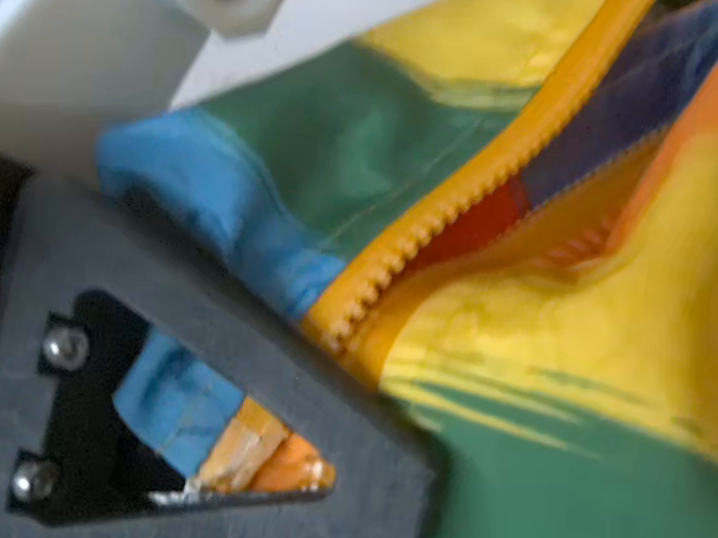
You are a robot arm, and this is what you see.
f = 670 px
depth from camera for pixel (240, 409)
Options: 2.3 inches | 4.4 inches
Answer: 4.4 inches
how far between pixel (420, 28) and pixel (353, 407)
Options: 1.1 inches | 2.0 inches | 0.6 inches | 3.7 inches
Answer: 3.7 inches
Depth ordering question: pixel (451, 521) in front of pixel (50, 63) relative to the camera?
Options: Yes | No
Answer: Yes
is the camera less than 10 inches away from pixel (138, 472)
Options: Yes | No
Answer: Yes
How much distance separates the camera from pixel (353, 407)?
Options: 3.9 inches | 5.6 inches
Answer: 3.9 inches
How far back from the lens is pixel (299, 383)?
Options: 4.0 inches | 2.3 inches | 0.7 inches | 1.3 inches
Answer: 4.0 inches
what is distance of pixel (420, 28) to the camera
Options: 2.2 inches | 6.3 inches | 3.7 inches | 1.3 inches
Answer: 6.3 inches
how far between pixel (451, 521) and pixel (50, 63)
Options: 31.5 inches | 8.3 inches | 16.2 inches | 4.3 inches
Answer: 4.3 inches
